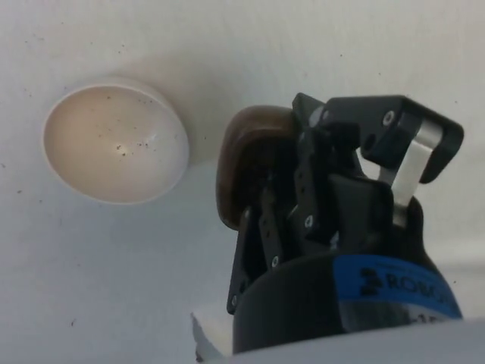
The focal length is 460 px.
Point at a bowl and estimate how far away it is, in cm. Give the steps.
Pixel: (116, 139)
Edge pixels: (58, 175), (175, 111)
Span in the image = sqrt((175 - 58)^2 + (175 - 111)^2) = 133 px
True span ≈ 11.8 cm
Depth = focal length * true span / span in the image = 460 * 11.8 / 133 = 40.8 cm
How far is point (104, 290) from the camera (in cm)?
57.0
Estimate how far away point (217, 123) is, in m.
0.442
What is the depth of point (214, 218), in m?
0.515
